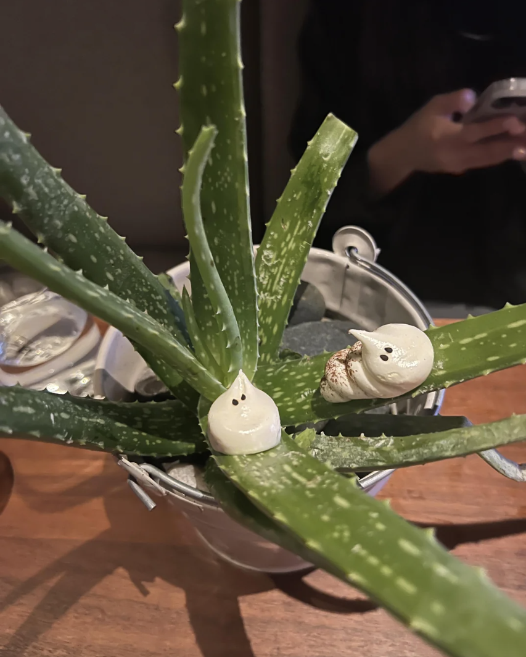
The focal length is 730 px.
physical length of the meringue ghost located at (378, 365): 4.4 cm
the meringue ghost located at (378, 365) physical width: 2.6 cm
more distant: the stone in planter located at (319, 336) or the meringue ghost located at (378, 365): the stone in planter
